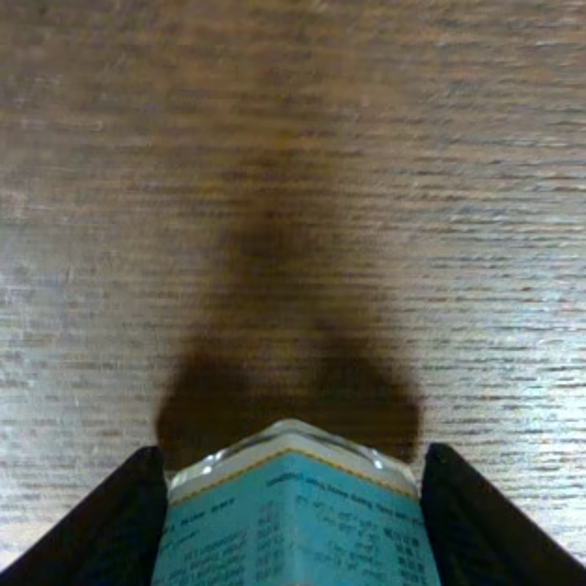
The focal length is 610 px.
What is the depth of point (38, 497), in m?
0.101
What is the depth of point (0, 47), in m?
0.068
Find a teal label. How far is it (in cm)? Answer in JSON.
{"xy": [295, 525], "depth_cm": 7.3}
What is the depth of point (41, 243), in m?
0.079
